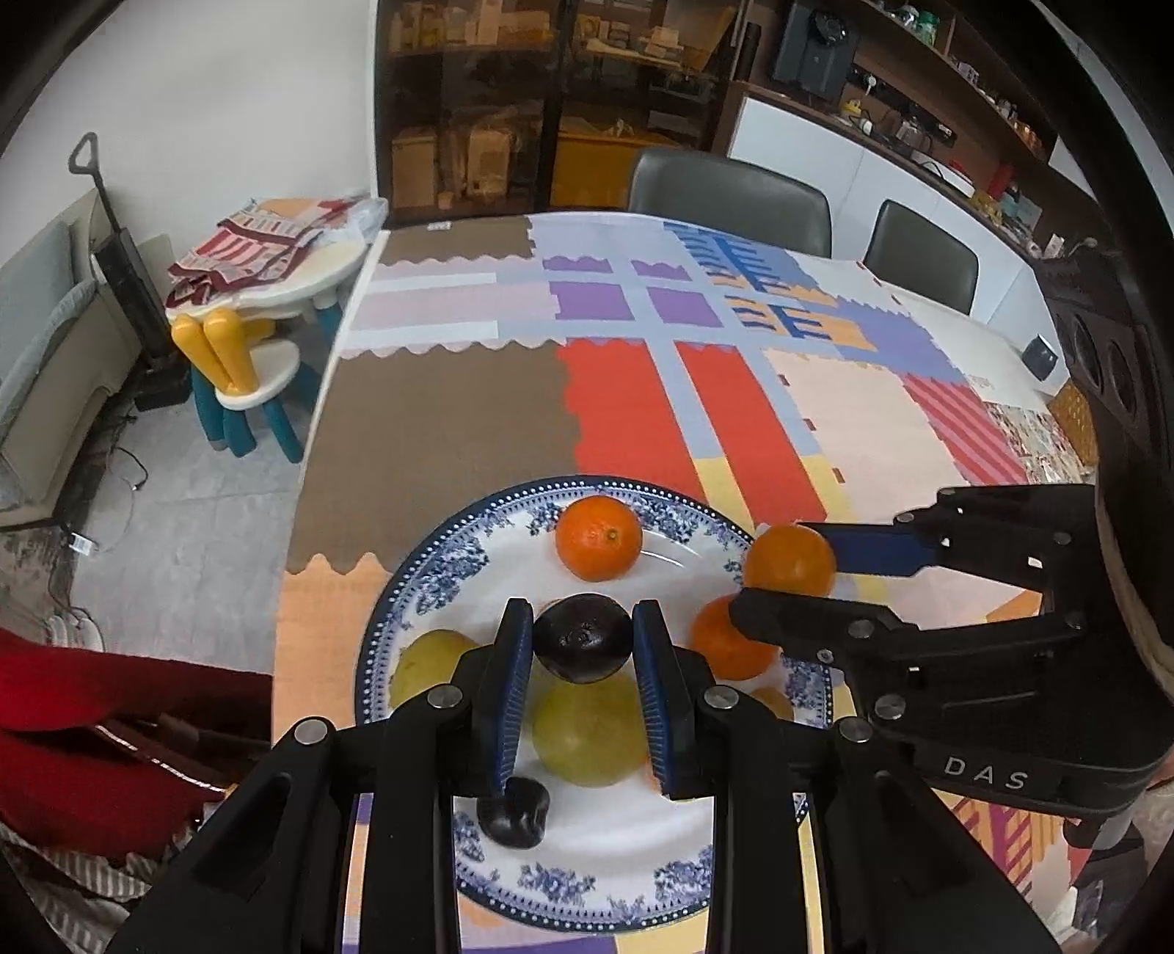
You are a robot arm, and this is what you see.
(1) Which side of the image would the green-yellow fruit located at x=430, y=660 move toward on its way to the plate located at x=621, y=859, the left or the right?
Solution: right
(2) In the photo, compared with the plate located at x=621, y=859, is the green-yellow fruit located at x=430, y=660 down or up?
Solution: up
(3) the move from the orange located at x=596, y=531 to the plate located at x=621, y=859 in camera left/right, up/down, forward/back?
Solution: 10 millimetres right, then 134 millimetres down, then 54 millimetres back
(4) Is the orange located at x=596, y=531 too wide to go between the gripper's fingers at their full opening of 20 millimetres?
Solution: yes
